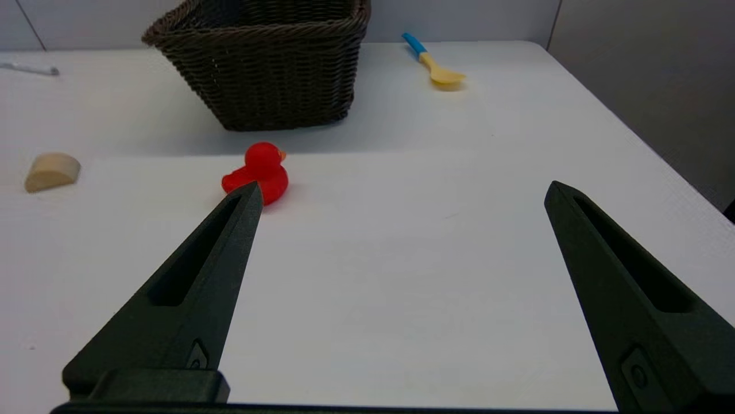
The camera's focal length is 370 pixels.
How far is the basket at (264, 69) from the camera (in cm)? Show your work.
Real span ≈ 16.2 cm
Edge pixels: (173, 65), (357, 65)
Span in the image = 357 - 173 = 184 px
Distance = focal length · real span / span in the image = 370 · 16.2 / 184 = 32.6 cm
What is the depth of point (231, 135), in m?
0.37
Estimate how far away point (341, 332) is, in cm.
20.0
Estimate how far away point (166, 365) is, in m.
0.07
